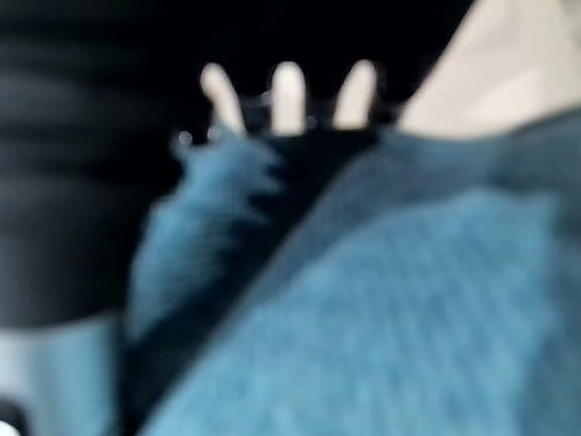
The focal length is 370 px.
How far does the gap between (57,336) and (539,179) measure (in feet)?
0.282

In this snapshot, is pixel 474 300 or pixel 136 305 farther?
pixel 136 305

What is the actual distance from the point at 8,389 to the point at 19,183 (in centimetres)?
4.0

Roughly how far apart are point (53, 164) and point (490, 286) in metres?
0.066

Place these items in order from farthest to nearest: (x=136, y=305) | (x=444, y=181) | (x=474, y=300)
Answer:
(x=136, y=305) > (x=444, y=181) > (x=474, y=300)

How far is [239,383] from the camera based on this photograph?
0.061m

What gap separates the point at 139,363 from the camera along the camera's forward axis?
101 mm

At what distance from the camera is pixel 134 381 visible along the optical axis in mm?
99

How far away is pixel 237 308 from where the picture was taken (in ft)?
0.231

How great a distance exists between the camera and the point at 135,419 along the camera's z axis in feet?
0.277

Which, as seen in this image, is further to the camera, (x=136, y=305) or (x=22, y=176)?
(x=136, y=305)

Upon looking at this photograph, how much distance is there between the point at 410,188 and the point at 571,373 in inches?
1.66

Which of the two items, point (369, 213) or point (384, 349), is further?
point (369, 213)

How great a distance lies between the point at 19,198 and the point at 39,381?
0.115 feet

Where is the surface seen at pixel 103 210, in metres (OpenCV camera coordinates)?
(-0.030, -0.001, 0.061)

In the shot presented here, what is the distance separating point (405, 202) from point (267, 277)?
0.031 metres

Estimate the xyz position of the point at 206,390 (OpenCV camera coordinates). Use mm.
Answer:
(-15, 31, 65)

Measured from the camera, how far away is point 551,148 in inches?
2.56

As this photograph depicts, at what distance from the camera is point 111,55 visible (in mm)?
53

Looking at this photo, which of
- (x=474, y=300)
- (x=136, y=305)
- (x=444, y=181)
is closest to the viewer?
(x=474, y=300)

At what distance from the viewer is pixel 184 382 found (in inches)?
2.54

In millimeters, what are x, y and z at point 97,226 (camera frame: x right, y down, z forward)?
(-32, 2, 61)

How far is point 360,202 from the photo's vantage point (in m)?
0.077
